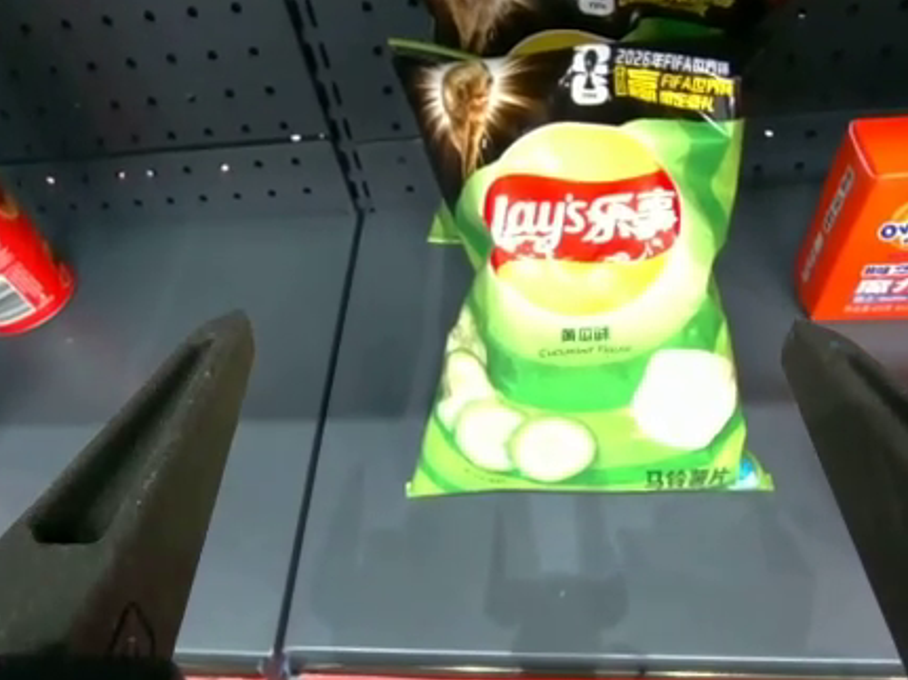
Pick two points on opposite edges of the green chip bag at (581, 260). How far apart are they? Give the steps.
True size ≈ 18.7 cm
Opposite edges: (575, 49), (589, 491)
Apparent size = √((589 − 575)² + (491 − 49)²) = 442 px
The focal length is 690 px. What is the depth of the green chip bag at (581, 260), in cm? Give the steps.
Distance = focal length × true size / apparent size = 690 × 18.7 / 442 = 29.2 cm
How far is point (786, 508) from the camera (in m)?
0.322
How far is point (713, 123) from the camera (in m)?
0.277
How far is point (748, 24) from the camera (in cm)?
28.5
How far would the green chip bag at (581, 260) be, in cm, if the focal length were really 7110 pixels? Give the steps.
Distance = focal length × true size / apparent size = 7110 × 18.7 / 442 = 300.8 cm
